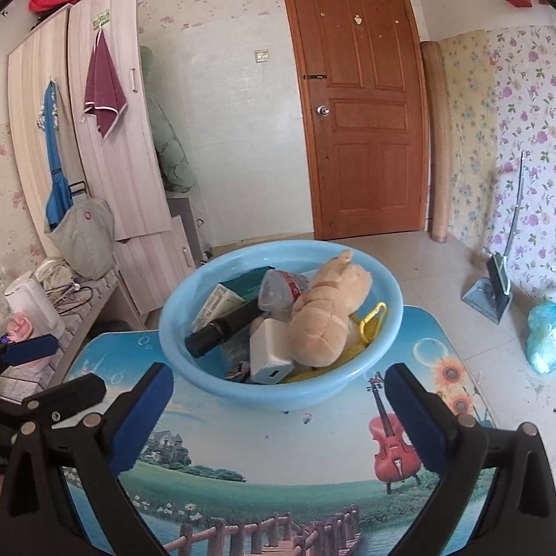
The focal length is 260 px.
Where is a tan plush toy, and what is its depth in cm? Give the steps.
Position in the image: (340, 286)
Endpoints: (300, 296), (348, 317)
Size in the image = √((348 - 300)² + (317 - 296)²) = 52 px
Actual size ≈ 4.2 cm
Depth = focal length × actual size / size in the image = 260 × 4.2 / 52 = 21.0 cm
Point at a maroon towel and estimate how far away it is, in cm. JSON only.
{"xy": [104, 97], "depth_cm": 55.3}
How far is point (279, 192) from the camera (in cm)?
160.7
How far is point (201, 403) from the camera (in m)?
0.274
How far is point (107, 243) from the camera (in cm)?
87.5
